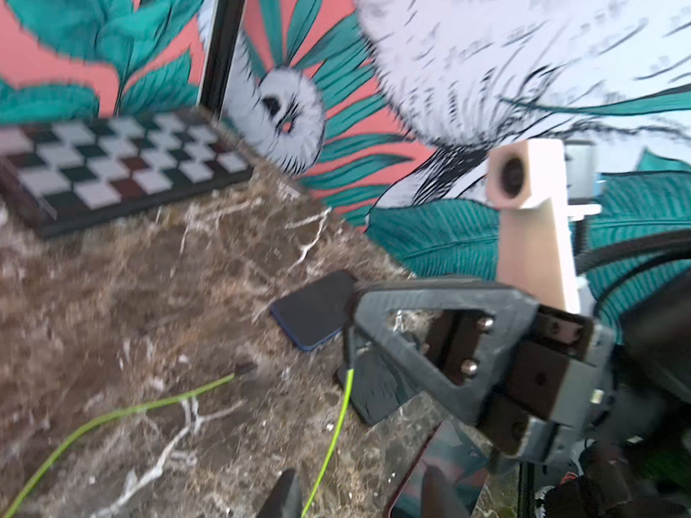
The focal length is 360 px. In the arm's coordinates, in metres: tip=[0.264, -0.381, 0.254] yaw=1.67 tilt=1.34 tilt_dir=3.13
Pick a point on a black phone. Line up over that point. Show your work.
Black phone: pixel (309, 313)
Where the gripper would land: below the picture
Offset right in the picture ≈ 0.039 m
Offset up in the picture ≈ 0.275 m
Picture right, in the arm's axes = (cos(yaw), sin(yaw)) = (cos(1.67), sin(1.67)) = (-0.099, 0.995)
Picture up, in the arm's axes = (-sin(yaw), cos(yaw)) = (-0.995, -0.099)
Move = offset right × picture right + offset up × picture up = 0.039 × (-0.099, 0.995) + 0.275 × (-0.995, -0.099) = (-0.277, 0.012) m
New position = tip + move = (0.264, -0.381) + (-0.277, 0.012) = (-0.013, -0.369) m
Distance to move = √((-0.277)² + 0.012²) = 0.277 m
Lined up before moving (within 0.02 m)? 0.277 ≥ 0.02, so no
